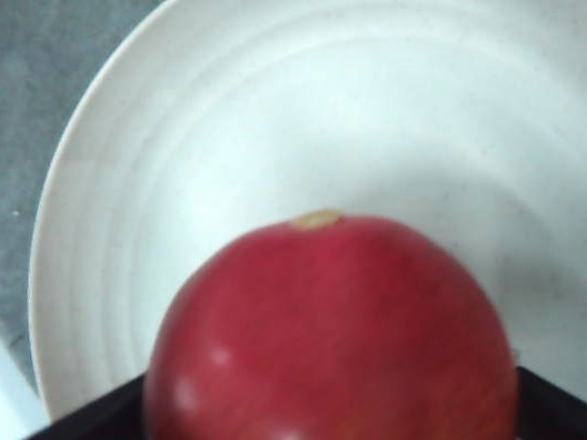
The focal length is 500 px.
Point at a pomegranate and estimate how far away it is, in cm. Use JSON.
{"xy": [327, 366], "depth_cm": 7.9}
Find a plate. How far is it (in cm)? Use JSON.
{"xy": [416, 133], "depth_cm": 13.6}
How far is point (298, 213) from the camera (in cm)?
14.9
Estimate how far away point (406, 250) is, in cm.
9.2
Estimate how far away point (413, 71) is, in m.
0.133
